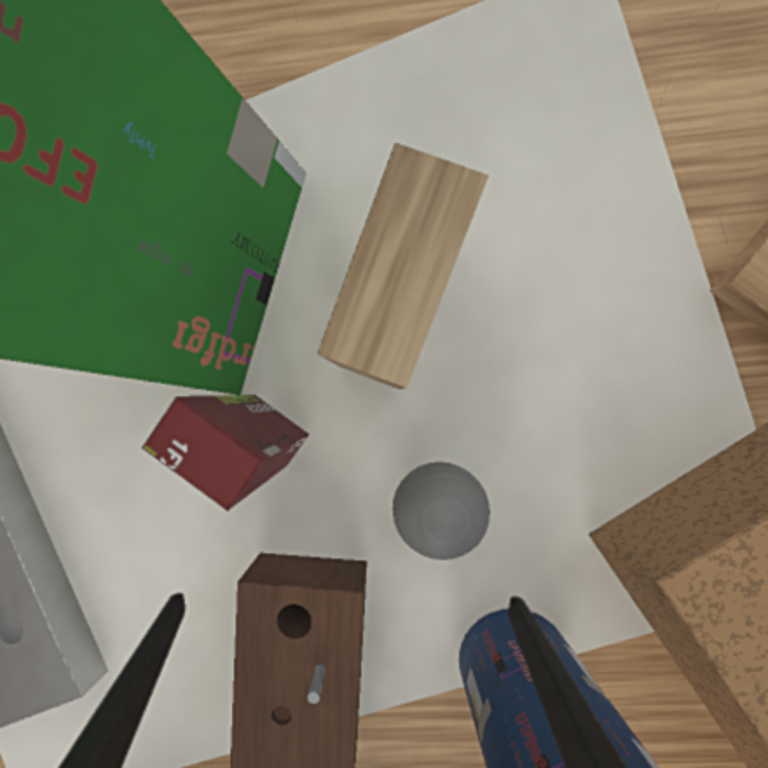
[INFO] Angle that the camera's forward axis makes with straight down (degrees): 1 deg
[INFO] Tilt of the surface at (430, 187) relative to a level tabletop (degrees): 0 deg
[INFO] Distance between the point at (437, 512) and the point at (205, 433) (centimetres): 10cm
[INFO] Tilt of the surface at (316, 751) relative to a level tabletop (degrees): 0 deg
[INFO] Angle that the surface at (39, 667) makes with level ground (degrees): 0 deg
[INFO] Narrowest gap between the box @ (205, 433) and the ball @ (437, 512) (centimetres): 5cm
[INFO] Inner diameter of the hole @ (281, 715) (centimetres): 1cm
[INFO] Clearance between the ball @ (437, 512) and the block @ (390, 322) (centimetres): 4cm
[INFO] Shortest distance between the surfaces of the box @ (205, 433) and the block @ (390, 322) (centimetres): 4cm
